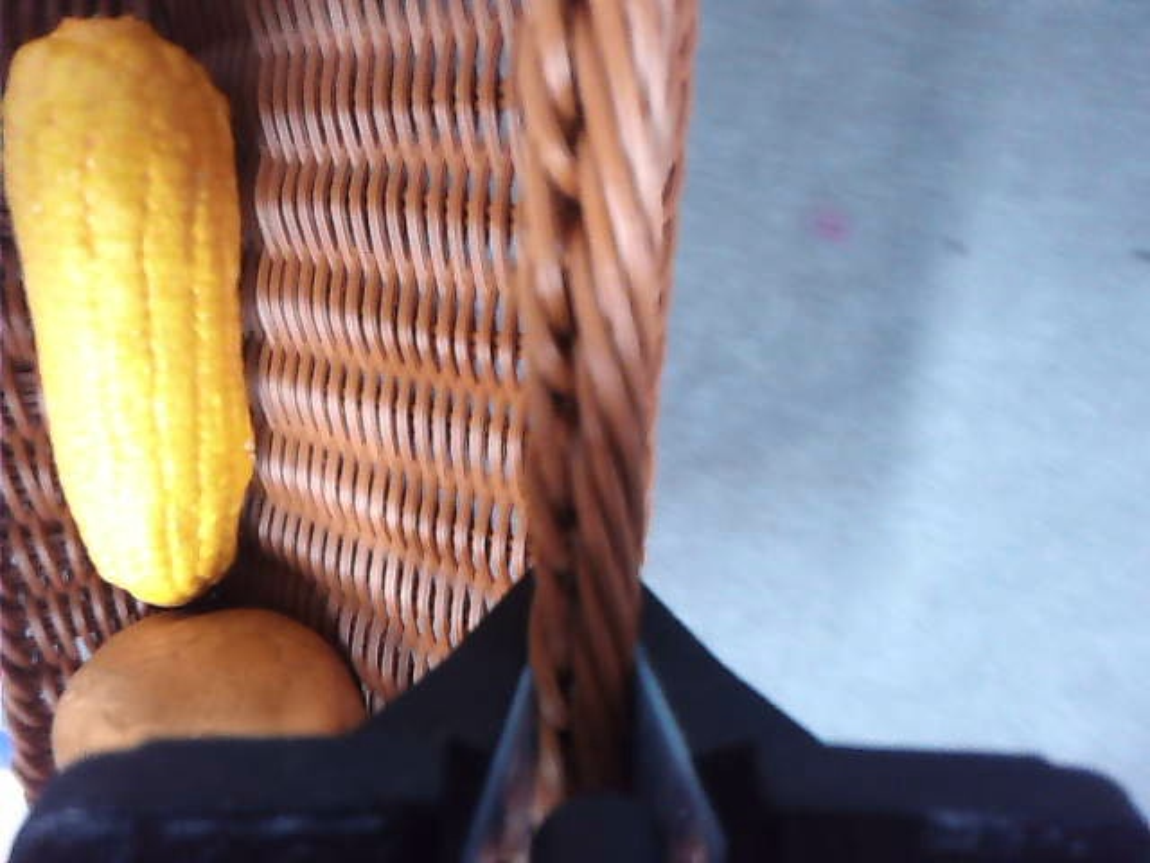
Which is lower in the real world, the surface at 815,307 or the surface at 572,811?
The surface at 815,307
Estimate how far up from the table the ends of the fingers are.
5.8 inches
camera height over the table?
10.6 inches
